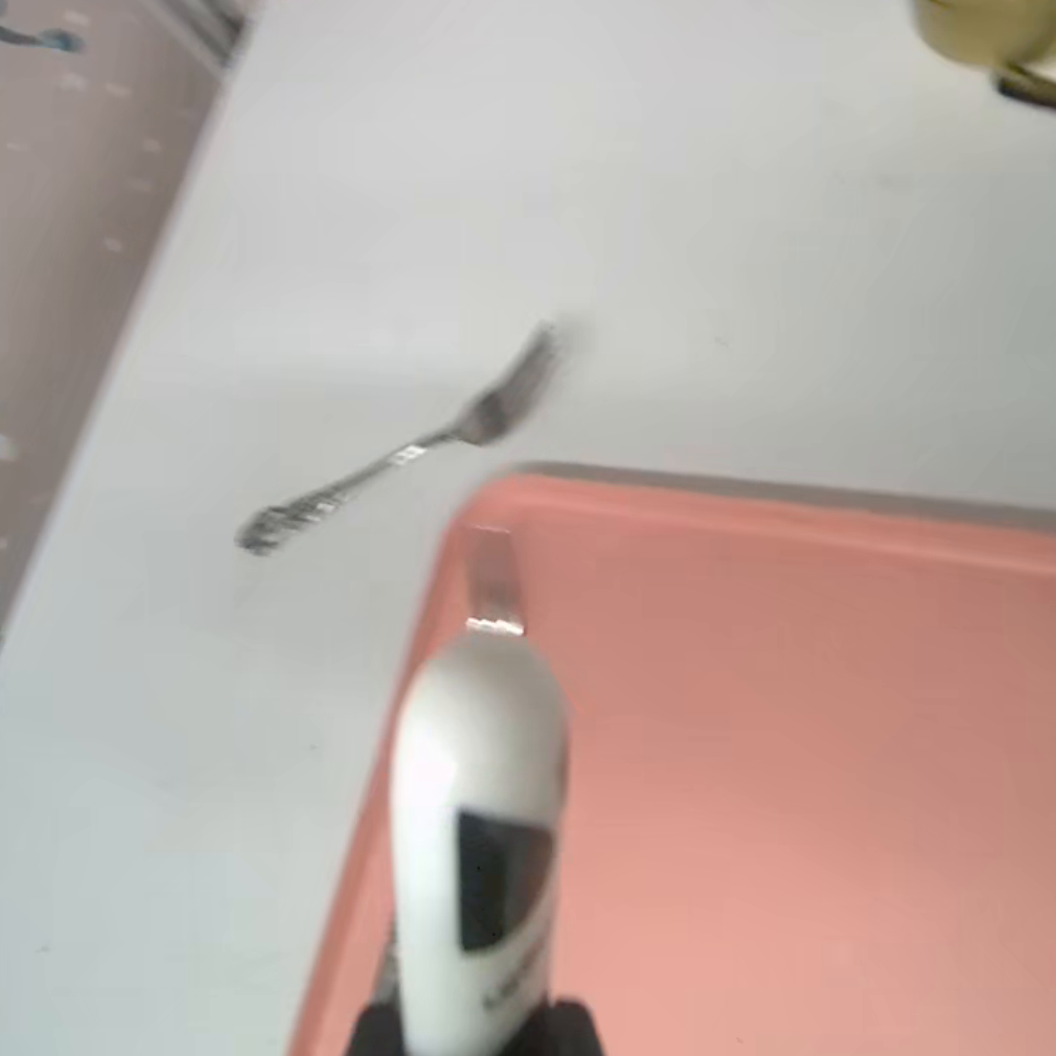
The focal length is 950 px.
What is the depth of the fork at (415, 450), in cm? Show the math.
True size ≈ 18.1 cm
Edges: (260, 554), (558, 356)
Apparent size = √((558 − 260)² + (554 − 356)²) = 358 px
Depth = focal length × true size / apparent size = 950 × 18.1 / 358 = 48.0 cm
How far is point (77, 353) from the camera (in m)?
0.69
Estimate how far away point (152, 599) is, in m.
0.53
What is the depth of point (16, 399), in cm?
66.1
